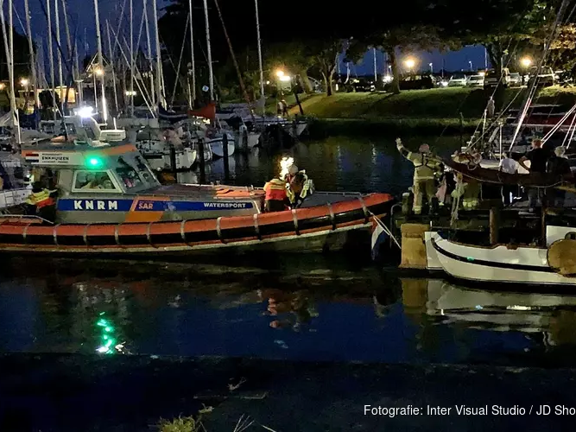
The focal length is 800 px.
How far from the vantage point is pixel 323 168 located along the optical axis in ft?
118

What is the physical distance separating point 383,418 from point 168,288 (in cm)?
831

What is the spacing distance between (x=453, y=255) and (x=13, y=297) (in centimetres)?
801

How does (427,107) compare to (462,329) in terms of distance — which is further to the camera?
(427,107)

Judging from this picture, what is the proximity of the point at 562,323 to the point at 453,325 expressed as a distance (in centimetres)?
159

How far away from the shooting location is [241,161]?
4136 cm

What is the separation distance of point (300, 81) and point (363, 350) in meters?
67.9

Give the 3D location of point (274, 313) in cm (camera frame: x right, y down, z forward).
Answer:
(-22, 158, 1298)

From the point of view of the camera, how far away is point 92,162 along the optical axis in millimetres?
16835

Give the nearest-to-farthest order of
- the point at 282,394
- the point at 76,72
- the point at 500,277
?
the point at 282,394
the point at 500,277
the point at 76,72

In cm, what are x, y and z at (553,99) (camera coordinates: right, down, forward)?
(1619, -707, 4866)

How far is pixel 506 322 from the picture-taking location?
11.9m

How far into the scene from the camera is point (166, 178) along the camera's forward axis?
71.6 feet

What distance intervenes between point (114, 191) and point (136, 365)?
27.8 feet

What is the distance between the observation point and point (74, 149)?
55.8 ft

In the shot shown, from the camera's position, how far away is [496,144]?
25.9 m

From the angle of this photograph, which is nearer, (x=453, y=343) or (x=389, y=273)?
(x=453, y=343)

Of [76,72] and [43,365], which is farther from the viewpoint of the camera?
[76,72]

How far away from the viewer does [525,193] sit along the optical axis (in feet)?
58.4

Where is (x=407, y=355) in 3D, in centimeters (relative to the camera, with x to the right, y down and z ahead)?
(158, 185, 1060)

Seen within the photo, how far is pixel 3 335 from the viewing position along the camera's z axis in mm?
12201

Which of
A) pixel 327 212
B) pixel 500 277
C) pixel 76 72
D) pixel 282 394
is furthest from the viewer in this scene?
pixel 76 72

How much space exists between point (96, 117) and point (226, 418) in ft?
130
